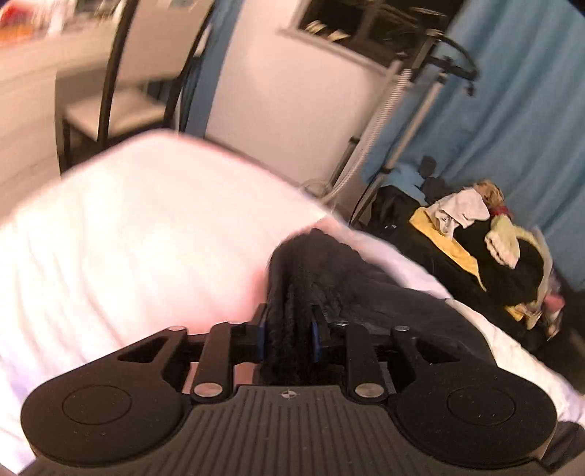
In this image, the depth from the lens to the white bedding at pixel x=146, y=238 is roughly 26cm.
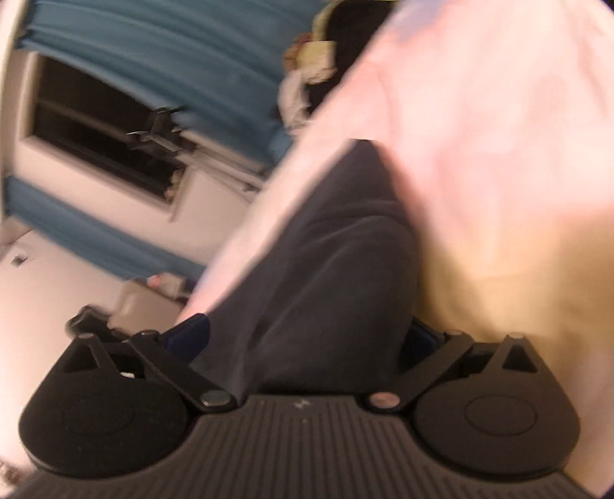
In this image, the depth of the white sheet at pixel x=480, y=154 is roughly 13cm.
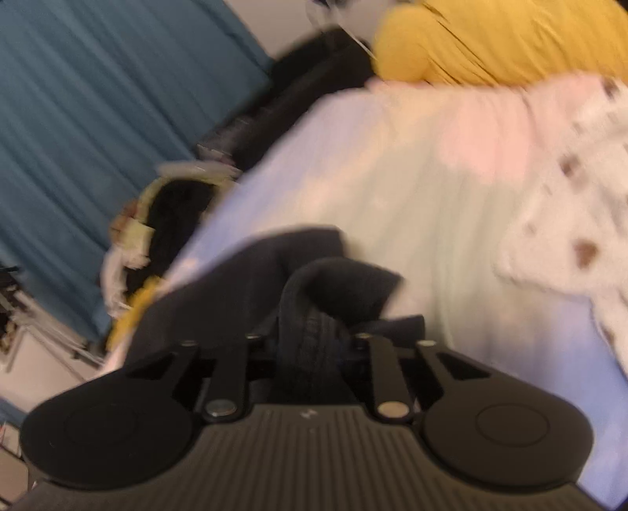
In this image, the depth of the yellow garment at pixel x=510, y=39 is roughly 26cm.
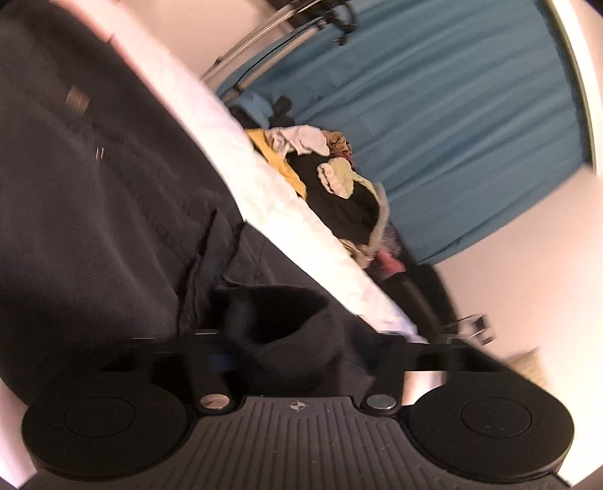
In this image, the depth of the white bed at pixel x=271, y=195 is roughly 43cm.
